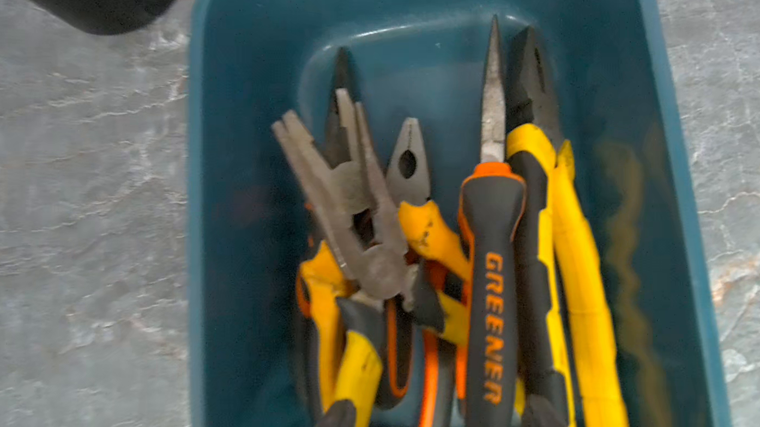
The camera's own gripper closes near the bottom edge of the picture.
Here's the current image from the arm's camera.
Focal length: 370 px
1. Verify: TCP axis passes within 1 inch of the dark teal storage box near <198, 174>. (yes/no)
no
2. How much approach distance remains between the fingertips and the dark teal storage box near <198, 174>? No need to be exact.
about 2 inches
